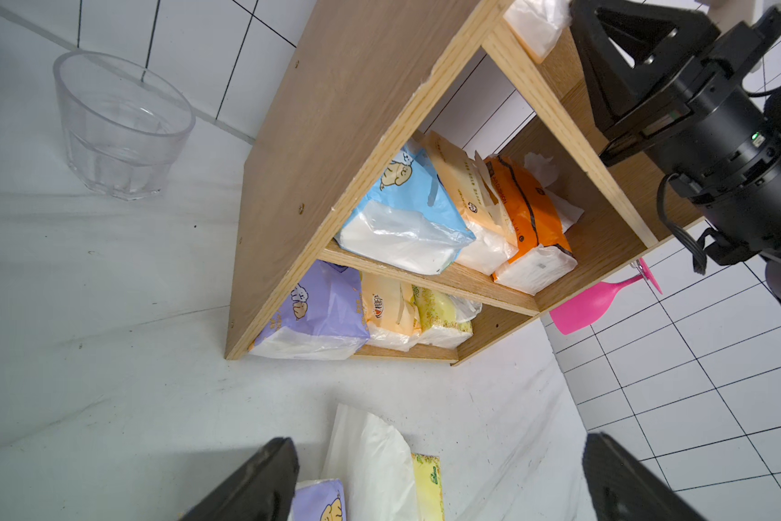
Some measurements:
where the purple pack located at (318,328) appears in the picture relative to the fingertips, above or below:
above
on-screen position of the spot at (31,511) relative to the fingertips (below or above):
below
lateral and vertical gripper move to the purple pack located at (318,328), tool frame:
4.1 inches to the left, then 3.3 inches down
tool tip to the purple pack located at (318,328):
8.5 inches
